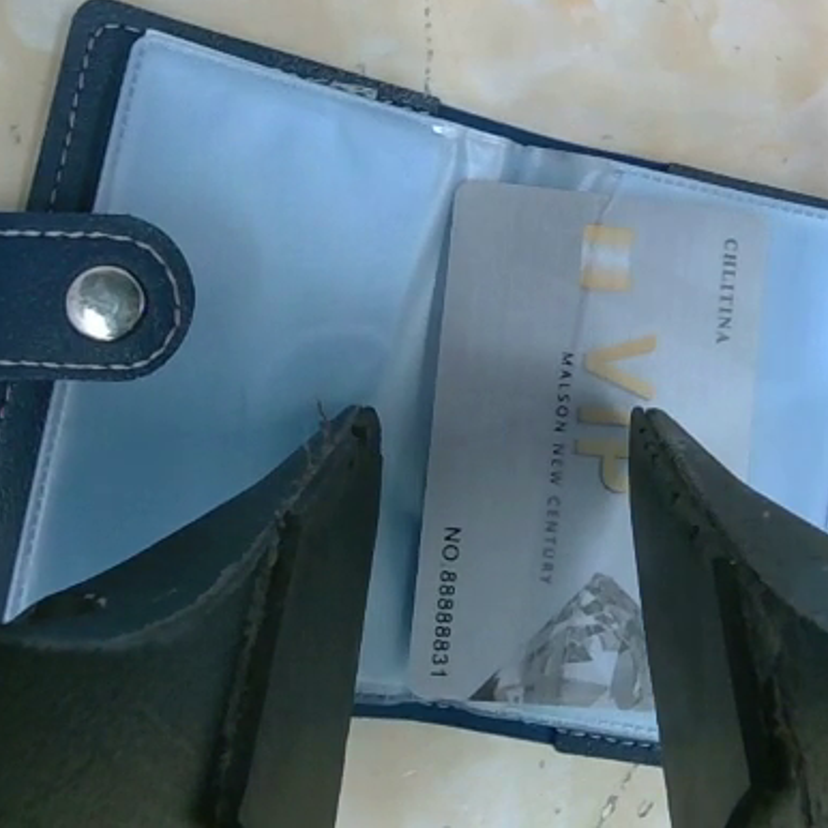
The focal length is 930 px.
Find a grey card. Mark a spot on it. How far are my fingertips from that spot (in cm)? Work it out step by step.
Where the fingertips would meet: at (499, 434), depth: about 14.9 cm
Grey card: at (601, 301), depth: about 15.5 cm
Forward = object depth - fingertip depth = 15.5 - 14.9 = 0.6 cm
Right of the fingertips: about 1.7 cm
Down from the fingertips: about -2.1 cm
Straight-line distance = sqrt(forward^2 + right^2 + down^2) = sqrt(0.6^2 + 1.7^2 + (-2.1)^2) = 2.8 cm
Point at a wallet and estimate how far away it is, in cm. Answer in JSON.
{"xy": [247, 179], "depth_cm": 14.7}
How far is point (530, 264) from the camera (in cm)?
15.4
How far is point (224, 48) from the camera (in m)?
0.148
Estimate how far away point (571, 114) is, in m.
0.170
